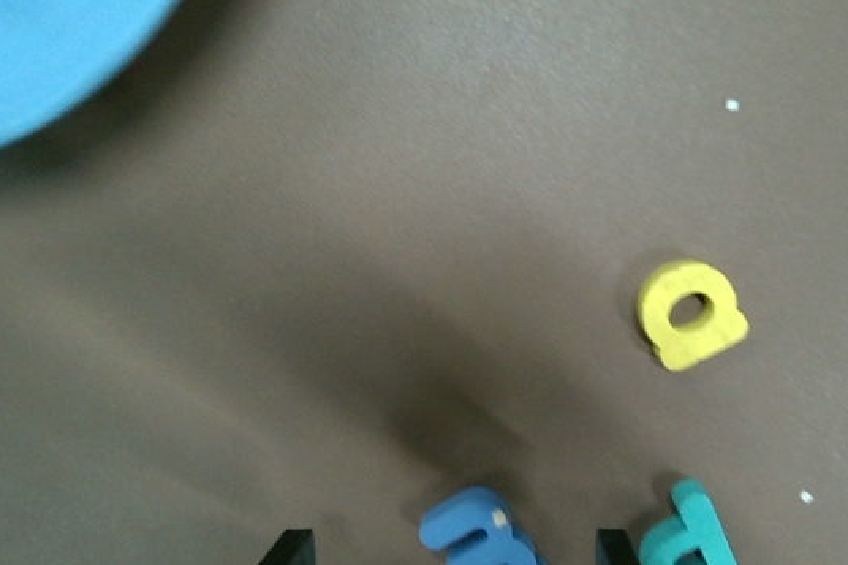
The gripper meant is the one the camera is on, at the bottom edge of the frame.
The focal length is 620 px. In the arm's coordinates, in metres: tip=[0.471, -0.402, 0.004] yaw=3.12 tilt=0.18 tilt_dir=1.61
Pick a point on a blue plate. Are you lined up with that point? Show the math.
Blue plate: at (71, 2)
Spot straight below the gripper: (456, 542)
Error right in the picture ≈ -0.078 m
Error up in the picture ≈ 0.136 m
Picture right, in the arm's axes = (cos(yaw), sin(yaw)) = (cos(3.12), sin(3.12)) = (-1.000, 0.022)
Picture up, in the arm's axes = (-sin(yaw), cos(yaw)) = (-0.022, -1.000)
Move = error right × picture right + error up × picture up = -0.078 × (-1.000, 0.022) + 0.136 × (-0.022, -1.000) = (0.075, -0.138) m
Goal = tip + move = (0.471, -0.402) + (0.075, -0.138) = (0.546, -0.540) m
Distance to move = √(0.075² + (-0.138)²) = 0.157 m
Lined up (within 0.02 m)? 0.157 ≥ 0.02, so no
